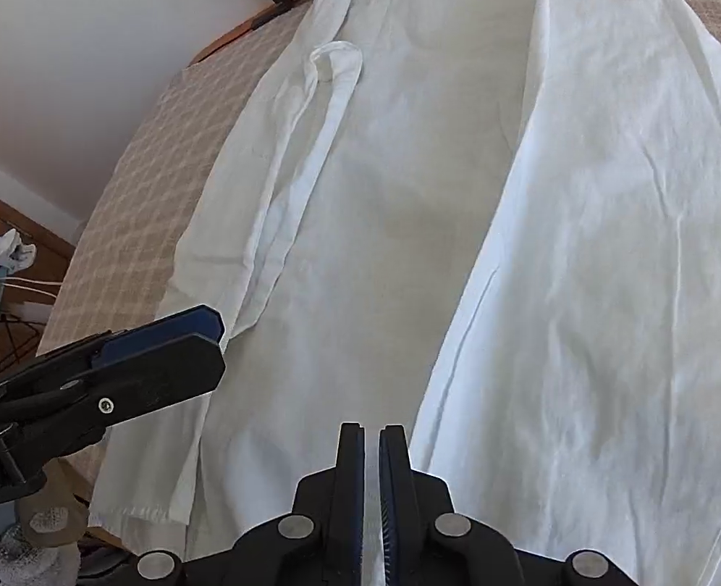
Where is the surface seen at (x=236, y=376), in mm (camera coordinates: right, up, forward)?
(-61, -40, 212)

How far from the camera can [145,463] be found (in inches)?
8.63

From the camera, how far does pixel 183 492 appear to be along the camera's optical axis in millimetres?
191

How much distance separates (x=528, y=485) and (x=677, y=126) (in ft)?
0.522

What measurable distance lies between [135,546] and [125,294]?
23.7 cm

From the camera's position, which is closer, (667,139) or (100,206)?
(667,139)

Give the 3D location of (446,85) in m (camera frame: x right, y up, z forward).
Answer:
(0.049, 0.121, 0.239)

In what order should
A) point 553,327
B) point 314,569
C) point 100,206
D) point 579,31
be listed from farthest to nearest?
point 100,206 → point 579,31 → point 553,327 → point 314,569

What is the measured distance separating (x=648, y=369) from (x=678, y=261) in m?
0.041

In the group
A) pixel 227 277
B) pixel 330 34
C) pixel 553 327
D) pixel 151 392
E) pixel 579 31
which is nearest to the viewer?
pixel 151 392

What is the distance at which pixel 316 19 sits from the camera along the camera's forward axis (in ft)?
1.218

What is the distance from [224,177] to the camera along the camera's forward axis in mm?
320

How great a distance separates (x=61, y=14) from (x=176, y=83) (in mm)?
364

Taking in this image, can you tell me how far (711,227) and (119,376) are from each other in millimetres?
208

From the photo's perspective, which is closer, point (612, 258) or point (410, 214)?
point (612, 258)

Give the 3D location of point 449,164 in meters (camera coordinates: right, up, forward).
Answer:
(0.043, 0.062, 0.208)

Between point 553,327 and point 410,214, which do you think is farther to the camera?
point 410,214

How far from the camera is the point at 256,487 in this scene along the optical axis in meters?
0.173

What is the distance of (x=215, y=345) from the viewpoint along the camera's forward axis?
5.30 inches

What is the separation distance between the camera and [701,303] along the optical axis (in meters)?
0.118

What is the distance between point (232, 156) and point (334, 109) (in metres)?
0.104

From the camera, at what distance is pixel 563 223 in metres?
0.160

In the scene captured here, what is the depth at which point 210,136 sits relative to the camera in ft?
1.377
